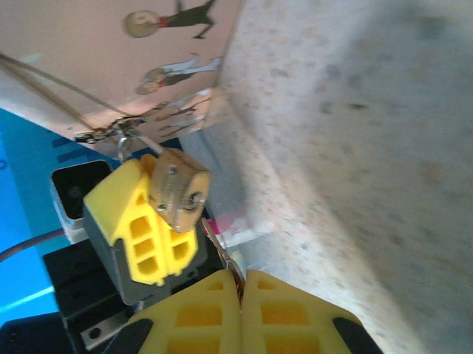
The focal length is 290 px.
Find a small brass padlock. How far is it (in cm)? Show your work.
Pixel: (179, 184)
Endpoints: (166, 221), (189, 156)
Span in the image = sqrt((189 - 166)**2 + (221 - 156)**2) = 69 px
Actual span ~ 3.0 cm
Distance from the camera = focal length * actual span / span in the image = 290 * 3.0 / 69 = 12.6 cm
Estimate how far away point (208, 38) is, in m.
0.111
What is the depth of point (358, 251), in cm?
8.1
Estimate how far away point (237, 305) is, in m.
0.069
